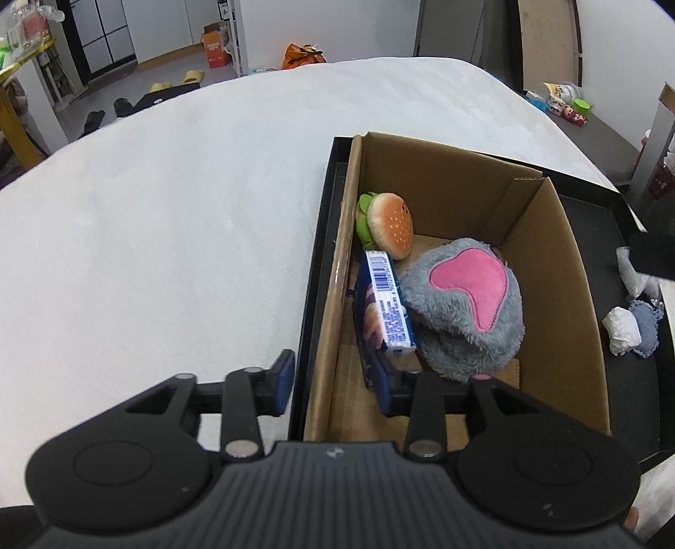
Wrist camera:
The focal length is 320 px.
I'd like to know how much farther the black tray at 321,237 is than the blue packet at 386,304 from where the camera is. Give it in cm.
It's 10.0cm deeper.
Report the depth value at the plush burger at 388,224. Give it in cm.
Looks like 21.2cm.
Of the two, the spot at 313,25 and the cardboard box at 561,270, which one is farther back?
The spot at 313,25, I'd say.
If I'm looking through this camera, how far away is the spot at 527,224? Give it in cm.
Looks like 21.5cm.
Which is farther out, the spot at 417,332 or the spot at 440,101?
The spot at 440,101 sits farther back.
